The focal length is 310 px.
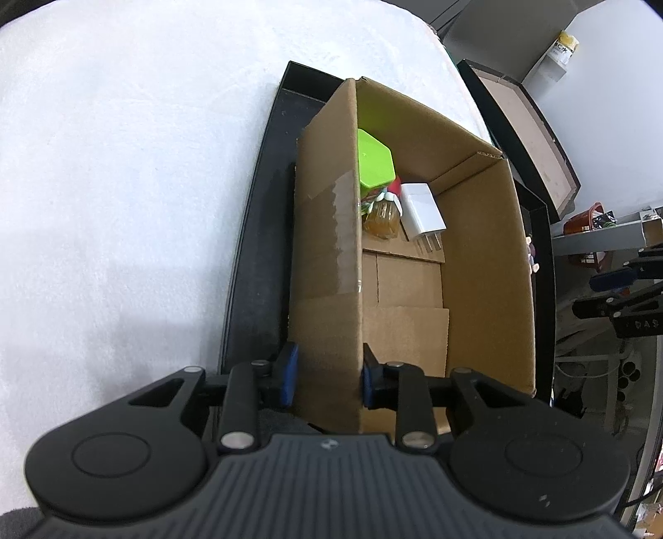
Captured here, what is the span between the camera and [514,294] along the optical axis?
202 mm

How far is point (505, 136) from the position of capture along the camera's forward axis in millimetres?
453

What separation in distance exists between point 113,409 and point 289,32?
37.9cm

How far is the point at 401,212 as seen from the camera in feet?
0.802

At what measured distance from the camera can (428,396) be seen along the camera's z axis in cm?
8.0

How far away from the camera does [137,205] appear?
0.605 ft

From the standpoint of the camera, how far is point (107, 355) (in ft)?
0.526

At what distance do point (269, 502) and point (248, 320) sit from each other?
170mm

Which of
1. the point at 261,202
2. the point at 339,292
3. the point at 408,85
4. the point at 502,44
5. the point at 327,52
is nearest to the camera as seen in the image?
the point at 339,292

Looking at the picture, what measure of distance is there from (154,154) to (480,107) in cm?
54.3

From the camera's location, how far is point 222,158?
0.219 metres

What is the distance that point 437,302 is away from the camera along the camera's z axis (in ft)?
0.893

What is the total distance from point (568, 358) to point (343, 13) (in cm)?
95.0

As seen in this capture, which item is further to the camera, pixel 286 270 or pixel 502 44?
pixel 502 44

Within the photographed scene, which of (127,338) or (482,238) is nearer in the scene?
(127,338)

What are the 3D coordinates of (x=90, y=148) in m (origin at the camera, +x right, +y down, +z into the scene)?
(-0.180, -0.099, 0.169)

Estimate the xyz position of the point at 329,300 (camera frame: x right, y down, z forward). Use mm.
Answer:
(1, 11, 145)

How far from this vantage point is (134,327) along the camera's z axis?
173mm

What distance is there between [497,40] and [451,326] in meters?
0.744

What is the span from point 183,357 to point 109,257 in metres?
0.085

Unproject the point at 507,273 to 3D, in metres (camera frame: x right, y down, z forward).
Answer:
(0.139, -0.004, 0.210)

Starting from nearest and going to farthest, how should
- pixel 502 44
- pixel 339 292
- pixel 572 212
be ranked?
pixel 339 292 → pixel 502 44 → pixel 572 212

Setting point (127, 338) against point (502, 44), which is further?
point (502, 44)
